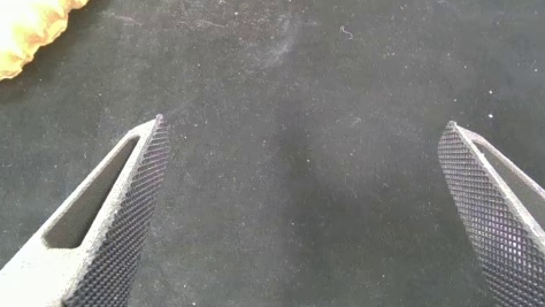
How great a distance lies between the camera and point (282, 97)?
231 millimetres

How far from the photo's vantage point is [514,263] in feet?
0.282

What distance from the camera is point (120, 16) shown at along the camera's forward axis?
254 millimetres

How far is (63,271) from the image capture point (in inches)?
3.03

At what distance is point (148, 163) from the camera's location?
0.366 ft

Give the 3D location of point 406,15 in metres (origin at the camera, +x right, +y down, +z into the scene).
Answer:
(0.092, -0.095, 0.253)

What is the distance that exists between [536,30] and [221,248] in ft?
0.820

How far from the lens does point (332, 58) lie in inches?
9.49

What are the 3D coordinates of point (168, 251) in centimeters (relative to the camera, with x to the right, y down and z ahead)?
(-5.5, 5.1, 19.7)

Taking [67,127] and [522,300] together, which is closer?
[522,300]

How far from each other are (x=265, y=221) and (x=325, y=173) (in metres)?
0.044

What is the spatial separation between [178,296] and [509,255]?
6.02 inches

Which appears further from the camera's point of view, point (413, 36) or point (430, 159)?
point (413, 36)

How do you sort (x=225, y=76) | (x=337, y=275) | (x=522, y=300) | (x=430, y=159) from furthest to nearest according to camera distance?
(x=225, y=76)
(x=430, y=159)
(x=337, y=275)
(x=522, y=300)

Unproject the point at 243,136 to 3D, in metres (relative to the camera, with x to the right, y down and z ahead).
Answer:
(-0.017, -0.010, 0.221)

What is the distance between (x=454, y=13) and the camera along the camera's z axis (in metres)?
0.254

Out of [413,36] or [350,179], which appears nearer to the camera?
[350,179]

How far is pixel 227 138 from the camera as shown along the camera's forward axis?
221mm

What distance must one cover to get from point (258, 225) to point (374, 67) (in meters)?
0.124

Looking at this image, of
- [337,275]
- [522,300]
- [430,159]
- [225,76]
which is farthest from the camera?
[225,76]

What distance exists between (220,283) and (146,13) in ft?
0.606

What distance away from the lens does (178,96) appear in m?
0.232

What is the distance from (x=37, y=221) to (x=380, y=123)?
0.201m
